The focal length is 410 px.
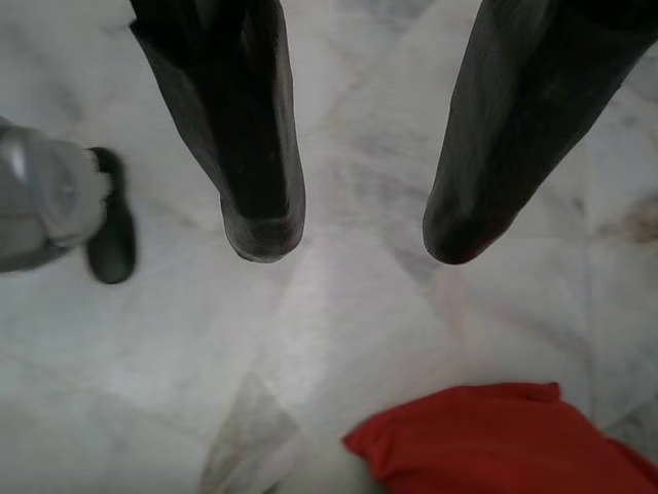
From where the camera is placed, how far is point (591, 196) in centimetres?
83.5

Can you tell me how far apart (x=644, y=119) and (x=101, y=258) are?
1.08m

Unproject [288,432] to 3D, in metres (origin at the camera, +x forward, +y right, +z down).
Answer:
(0.630, -0.067, 0.284)

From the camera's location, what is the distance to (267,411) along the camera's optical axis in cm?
62.5

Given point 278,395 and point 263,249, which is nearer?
point 263,249

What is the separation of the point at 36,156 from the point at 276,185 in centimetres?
29.3

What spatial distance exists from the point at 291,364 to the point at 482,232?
1.923 feet

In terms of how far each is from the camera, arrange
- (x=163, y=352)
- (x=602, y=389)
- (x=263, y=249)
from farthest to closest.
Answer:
(x=602, y=389) > (x=163, y=352) > (x=263, y=249)

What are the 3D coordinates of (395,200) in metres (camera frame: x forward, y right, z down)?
(0.665, 0.104, -0.083)

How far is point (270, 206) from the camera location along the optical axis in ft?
0.24

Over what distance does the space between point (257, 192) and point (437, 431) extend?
584 mm

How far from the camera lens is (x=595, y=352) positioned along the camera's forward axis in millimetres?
829

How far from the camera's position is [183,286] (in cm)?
60.3

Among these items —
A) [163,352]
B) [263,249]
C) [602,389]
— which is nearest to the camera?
[263,249]

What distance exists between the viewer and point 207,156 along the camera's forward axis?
6.1 cm

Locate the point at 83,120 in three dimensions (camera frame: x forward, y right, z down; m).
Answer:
(0.579, -0.357, -0.188)

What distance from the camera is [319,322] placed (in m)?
0.64

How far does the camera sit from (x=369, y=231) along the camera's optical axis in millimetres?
655

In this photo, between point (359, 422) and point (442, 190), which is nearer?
point (442, 190)

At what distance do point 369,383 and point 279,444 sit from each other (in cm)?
16.9

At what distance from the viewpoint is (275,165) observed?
64 mm

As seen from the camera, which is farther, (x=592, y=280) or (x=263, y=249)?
(x=592, y=280)

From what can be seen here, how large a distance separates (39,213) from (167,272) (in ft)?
1.06
